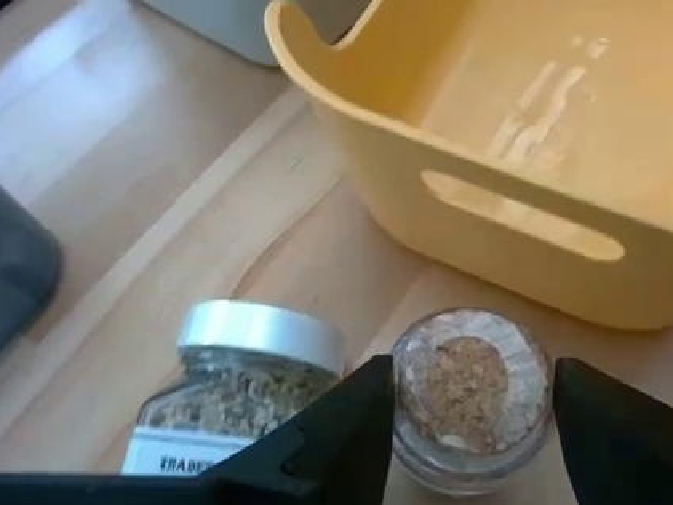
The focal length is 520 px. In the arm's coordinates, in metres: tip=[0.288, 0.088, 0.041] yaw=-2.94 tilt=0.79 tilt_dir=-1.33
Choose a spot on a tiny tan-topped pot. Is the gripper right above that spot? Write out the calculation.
Tiny tan-topped pot: pixel (472, 398)
Where the gripper would land: (458, 383)
Gap right in the picture ≈ 0.002 m
Gap up in the picture ≈ -0.005 m
Picture right, in the arm's axes = (cos(yaw), sin(yaw)) = (cos(-2.94), sin(-2.94)) = (-0.980, -0.200)
Picture up, in the arm's axes = (-sin(yaw), cos(yaw)) = (0.200, -0.980)
Move = gap right · picture right + gap up · picture up = 0.002 · (-0.980, -0.200) + (-0.005) · (0.200, -0.980) = (-0.003, 0.004) m
Goal = tip + move = (0.288, 0.088) + (-0.003, 0.004) = (0.285, 0.092) m
Length of the move = √((-0.003)² + 0.004²) = 0.005 m
Lined up (within 0.02 m)? 0.005 < 0.02, so yes
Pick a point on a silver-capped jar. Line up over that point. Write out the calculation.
Silver-capped jar: pixel (240, 392)
Where the gripper would land: (458, 383)
Gap right in the picture ≈ -0.051 m
Gap up in the picture ≈ 0.001 m
Picture right, in the arm's axes = (cos(yaw), sin(yaw)) = (cos(-2.94), sin(-2.94)) = (-0.980, -0.200)
Picture up, in the arm's axes = (-sin(yaw), cos(yaw)) = (0.200, -0.980)
Move = gap right · picture right + gap up · picture up = -0.051 · (-0.980, -0.200) + 0.001 · (0.200, -0.980) = (0.050, 0.009) m
Goal = tip + move = (0.288, 0.088) + (0.050, 0.009) = (0.338, 0.097) m
Length of the move = √(0.050² + 0.009²) = 0.051 m
Already lined up (within 0.02 m)? 0.051 ≥ 0.02, so no
